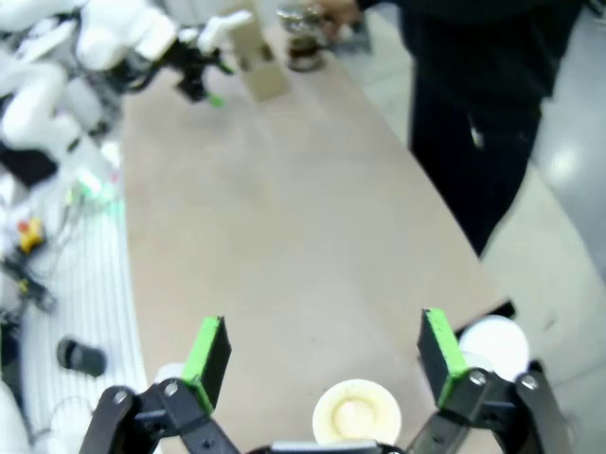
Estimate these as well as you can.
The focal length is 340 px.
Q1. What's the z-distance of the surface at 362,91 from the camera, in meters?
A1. 0.762 meters

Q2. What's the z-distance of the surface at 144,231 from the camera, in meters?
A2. 0.657 meters

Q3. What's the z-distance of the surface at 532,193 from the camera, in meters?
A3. 1.589 meters

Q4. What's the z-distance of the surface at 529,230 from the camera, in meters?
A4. 1.499 meters

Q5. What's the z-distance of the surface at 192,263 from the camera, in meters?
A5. 0.608 meters

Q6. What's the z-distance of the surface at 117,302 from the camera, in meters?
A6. 0.746 meters

